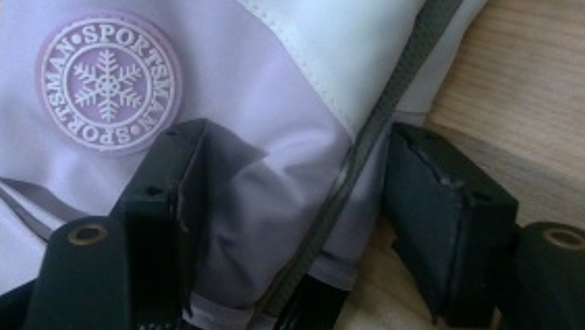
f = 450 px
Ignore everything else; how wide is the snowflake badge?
roughly 3.1 cm
